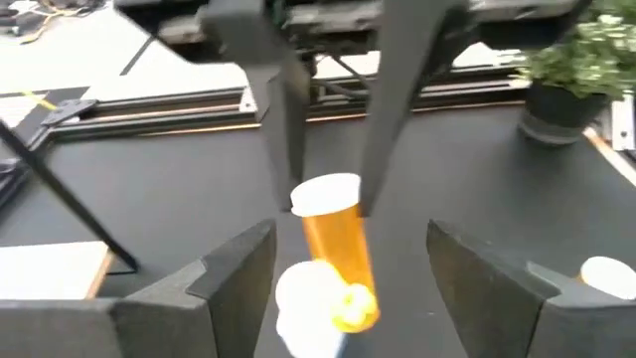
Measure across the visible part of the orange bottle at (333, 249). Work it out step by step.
Physical size: about 7.0 cm
Opposite edges: (323, 176), (346, 331)
Apparent size = sqrt((346 - 323)^2 + (331 - 176)^2) = 157 px
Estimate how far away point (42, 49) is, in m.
2.939
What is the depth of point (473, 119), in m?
0.417
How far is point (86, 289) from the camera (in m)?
0.254
